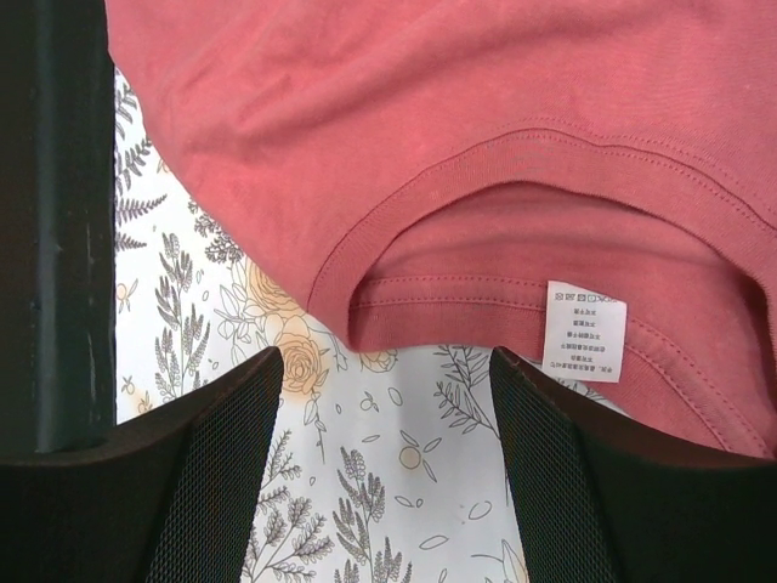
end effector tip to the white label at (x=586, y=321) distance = 0.075 m
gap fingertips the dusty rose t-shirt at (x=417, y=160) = 0.084 m
